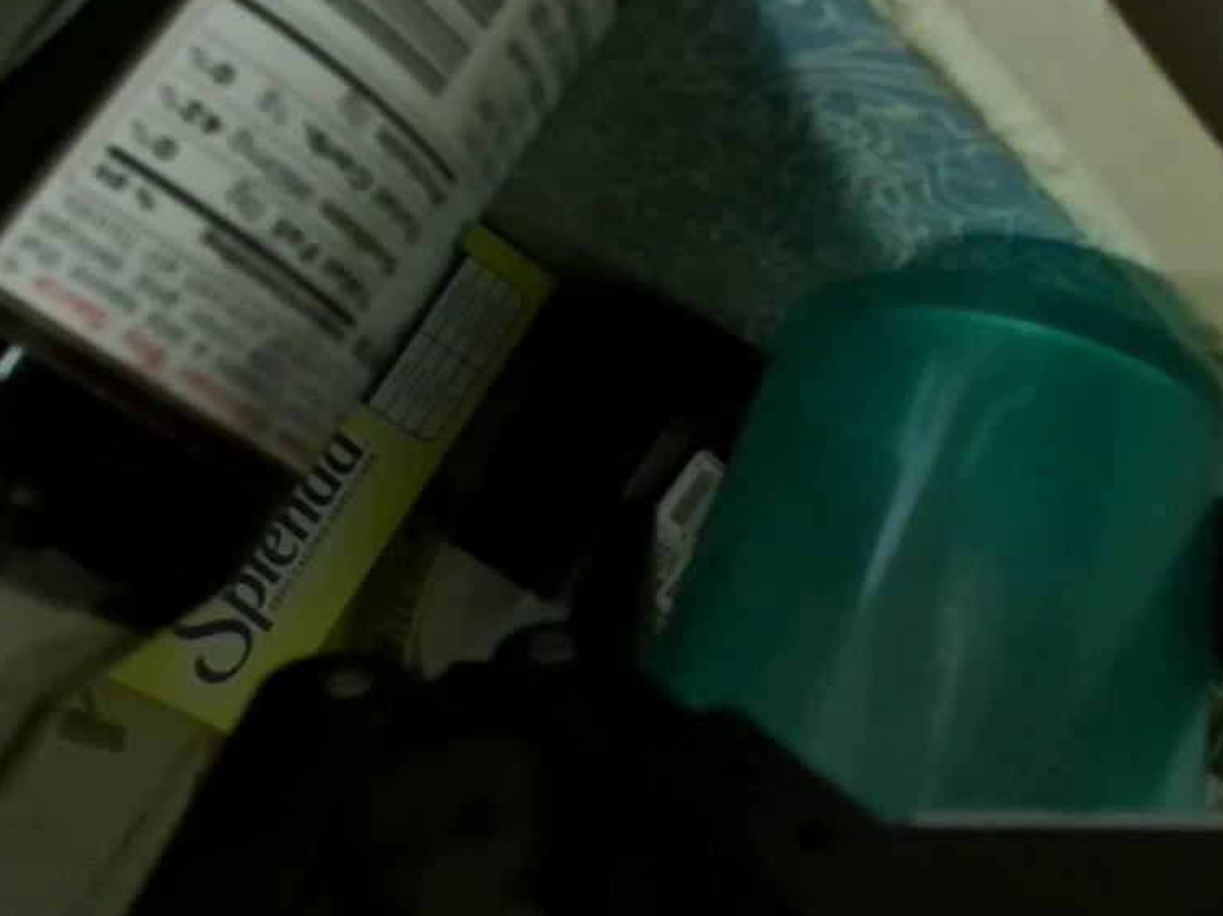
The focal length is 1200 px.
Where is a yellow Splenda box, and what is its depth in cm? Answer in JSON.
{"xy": [307, 561], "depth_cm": 32.4}
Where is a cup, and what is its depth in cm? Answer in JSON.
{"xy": [956, 561], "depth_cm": 13.5}
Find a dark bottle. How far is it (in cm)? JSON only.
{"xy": [307, 134], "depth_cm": 10.6}
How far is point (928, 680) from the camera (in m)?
0.131
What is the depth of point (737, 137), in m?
0.188
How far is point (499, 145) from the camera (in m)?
0.123
